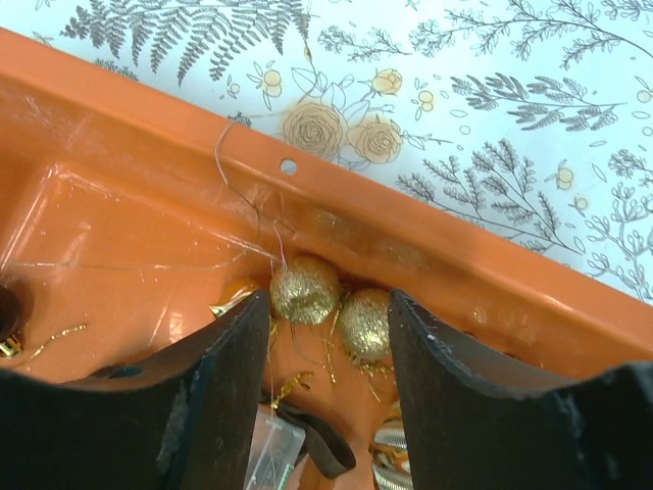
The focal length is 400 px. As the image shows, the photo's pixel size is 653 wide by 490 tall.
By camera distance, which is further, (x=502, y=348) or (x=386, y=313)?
(x=502, y=348)

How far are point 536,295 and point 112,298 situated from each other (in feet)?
0.732

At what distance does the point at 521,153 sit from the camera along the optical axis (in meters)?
0.249

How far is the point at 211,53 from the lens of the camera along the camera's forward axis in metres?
0.251

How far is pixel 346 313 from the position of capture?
21.0cm

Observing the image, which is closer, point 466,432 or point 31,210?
point 466,432

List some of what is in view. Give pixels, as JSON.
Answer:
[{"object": "thin hanging thread", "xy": [216, 156]}]

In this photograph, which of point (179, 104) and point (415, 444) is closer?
point (415, 444)

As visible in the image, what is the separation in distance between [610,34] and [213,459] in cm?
32.4

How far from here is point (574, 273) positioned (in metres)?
0.138

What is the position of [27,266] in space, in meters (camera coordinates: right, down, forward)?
(-0.183, 0.011, 0.238)

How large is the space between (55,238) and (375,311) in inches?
7.67

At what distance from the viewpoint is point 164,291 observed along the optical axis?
23.5cm

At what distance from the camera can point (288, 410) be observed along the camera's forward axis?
0.219 m

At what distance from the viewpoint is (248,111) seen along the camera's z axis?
0.249m

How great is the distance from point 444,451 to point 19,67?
0.179m

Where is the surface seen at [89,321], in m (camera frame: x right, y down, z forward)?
(-0.143, 0.042, 0.234)

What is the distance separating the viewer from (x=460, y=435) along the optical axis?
6.5 cm
